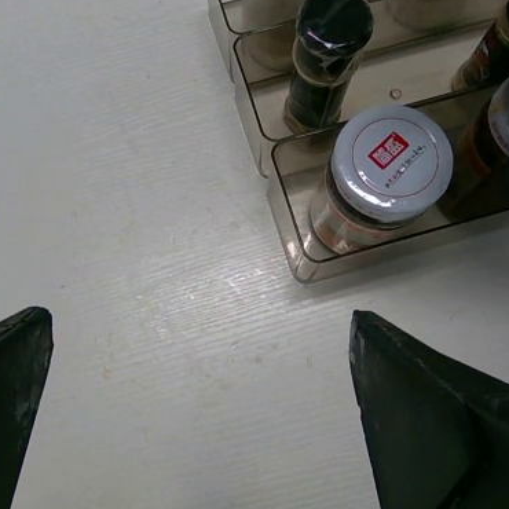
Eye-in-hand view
| object width the red-marked white lid at (394, 153) | 0.061 metres |
| the dark-lidded jar at (334, 21) camera distance | 0.289 metres |
| the dark-lidded jar at (334, 21) → the red-marked white lid at (394, 153) length | 0.079 metres |
